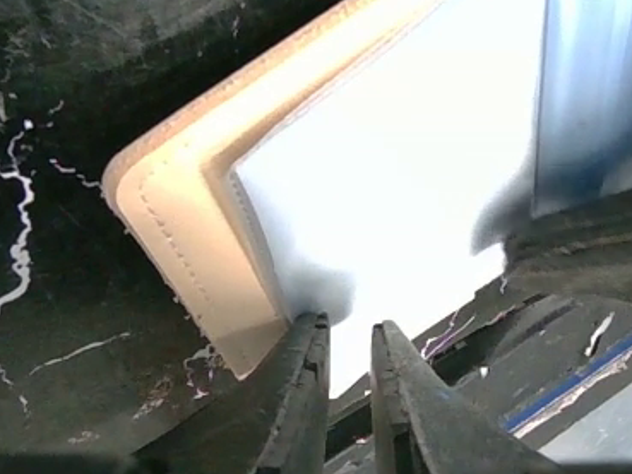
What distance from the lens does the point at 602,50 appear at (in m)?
0.134

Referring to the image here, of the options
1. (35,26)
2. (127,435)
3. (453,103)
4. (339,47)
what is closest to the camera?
(35,26)

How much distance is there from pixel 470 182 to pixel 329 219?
33 millimetres

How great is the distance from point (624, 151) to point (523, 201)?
27 mm

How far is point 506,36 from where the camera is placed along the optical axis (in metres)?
0.120

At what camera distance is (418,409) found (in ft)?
0.307

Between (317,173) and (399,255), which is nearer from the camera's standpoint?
(317,173)

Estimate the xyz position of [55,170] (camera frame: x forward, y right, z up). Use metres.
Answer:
(0.095, -0.032, 0.008)

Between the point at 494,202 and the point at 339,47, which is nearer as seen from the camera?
the point at 339,47

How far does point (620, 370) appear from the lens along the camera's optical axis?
333 mm

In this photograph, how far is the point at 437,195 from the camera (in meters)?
0.138

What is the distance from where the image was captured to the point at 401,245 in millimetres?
144

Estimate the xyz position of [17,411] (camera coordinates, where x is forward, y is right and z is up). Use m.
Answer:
(0.121, -0.048, -0.028)

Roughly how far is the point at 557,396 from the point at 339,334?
0.184m

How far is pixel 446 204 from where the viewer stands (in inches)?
5.61

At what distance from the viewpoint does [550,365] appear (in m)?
0.282

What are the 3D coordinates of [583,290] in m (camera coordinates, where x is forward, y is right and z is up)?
(0.160, 0.059, -0.012)

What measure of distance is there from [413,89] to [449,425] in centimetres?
5.3

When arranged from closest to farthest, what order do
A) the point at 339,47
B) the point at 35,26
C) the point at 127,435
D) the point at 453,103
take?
the point at 35,26 → the point at 339,47 → the point at 453,103 → the point at 127,435

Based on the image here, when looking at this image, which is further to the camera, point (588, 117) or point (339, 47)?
point (588, 117)

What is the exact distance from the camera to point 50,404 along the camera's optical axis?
0.125 m

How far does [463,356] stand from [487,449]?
15.0cm

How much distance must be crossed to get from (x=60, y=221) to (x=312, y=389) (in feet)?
0.144
